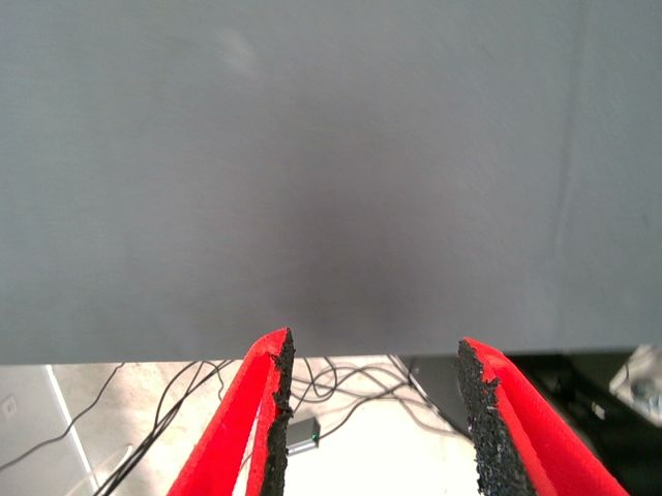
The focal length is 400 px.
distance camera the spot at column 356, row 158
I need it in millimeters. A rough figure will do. The spot at column 356, row 158 sits about 215 millimeters away.
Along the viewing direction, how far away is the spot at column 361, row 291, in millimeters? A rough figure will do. That's 244 millimeters.
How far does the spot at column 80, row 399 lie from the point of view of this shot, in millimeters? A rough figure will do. It's 1361 millimeters away.
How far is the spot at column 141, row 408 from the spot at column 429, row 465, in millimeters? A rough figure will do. Around 1029 millimeters, point to point.
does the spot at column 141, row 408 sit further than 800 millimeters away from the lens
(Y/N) Y
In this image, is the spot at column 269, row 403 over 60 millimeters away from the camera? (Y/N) Y
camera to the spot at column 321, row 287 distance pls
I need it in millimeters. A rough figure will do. It's about 244 millimeters away.
